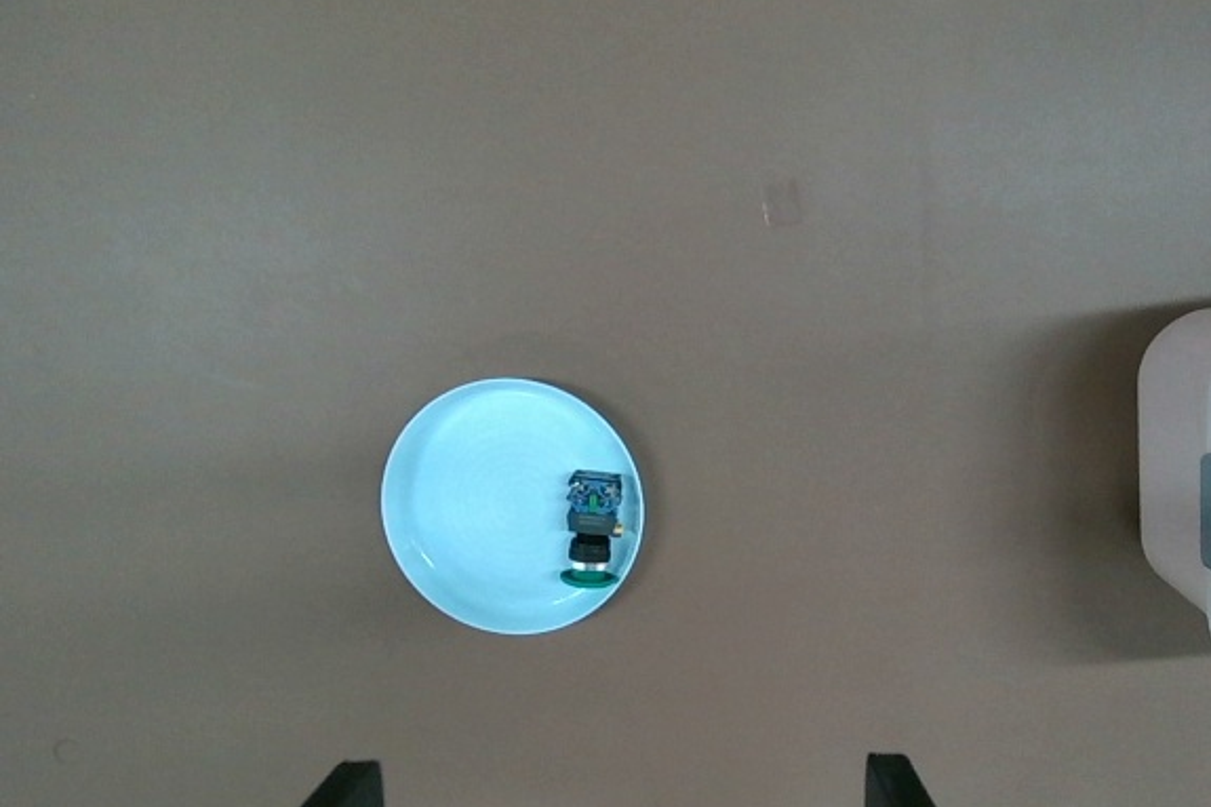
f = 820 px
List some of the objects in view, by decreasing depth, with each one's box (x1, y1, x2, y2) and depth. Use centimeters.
light blue plate: [381, 379, 644, 634], 57.8 cm
small toy figure: [560, 470, 623, 588], 55.8 cm

